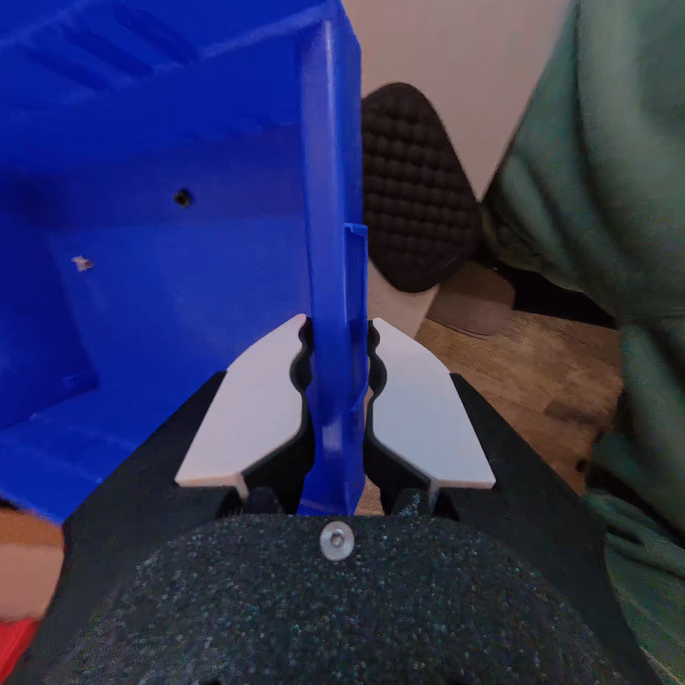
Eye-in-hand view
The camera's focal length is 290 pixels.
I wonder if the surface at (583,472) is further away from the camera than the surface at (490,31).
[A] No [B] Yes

B

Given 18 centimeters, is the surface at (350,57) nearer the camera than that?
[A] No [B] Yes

B

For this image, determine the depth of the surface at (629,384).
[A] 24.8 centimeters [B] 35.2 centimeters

A

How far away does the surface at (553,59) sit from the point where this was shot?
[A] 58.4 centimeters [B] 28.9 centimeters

B

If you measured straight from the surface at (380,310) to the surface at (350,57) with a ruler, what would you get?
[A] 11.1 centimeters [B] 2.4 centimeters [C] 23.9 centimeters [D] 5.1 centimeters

C

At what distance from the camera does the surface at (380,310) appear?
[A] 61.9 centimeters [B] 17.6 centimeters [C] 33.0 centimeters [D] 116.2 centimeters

C

